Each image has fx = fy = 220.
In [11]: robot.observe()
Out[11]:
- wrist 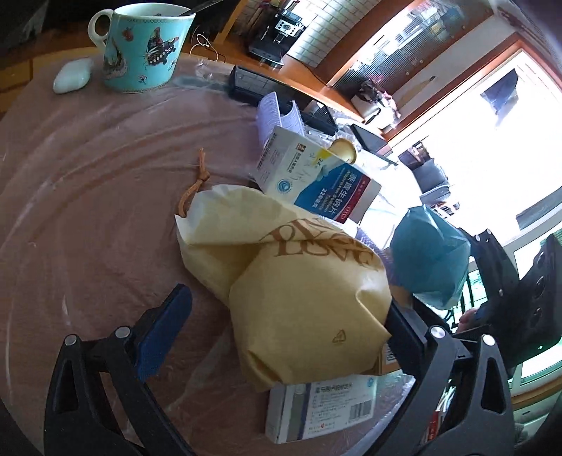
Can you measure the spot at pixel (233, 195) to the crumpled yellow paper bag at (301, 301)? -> 0.065 m.
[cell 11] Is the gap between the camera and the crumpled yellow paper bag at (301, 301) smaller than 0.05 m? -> Nope.
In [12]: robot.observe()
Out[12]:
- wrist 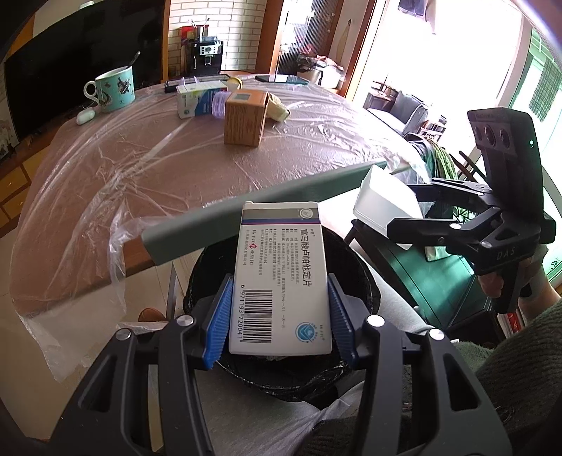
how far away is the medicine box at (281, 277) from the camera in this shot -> 0.114 m.
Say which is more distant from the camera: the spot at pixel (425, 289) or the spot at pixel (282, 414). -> The spot at pixel (425, 289).
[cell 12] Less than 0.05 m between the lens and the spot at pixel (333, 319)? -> Nope.
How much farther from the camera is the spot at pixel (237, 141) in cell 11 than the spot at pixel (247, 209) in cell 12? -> 0.041 m.
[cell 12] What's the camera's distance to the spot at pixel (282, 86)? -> 0.444 m.
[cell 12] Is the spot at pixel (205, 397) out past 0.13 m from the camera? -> Yep.
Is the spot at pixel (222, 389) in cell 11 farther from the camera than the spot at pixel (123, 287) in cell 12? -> Nope.
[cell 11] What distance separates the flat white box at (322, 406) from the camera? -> 0.108 m.
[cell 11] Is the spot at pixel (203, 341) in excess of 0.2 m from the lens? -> Nope.
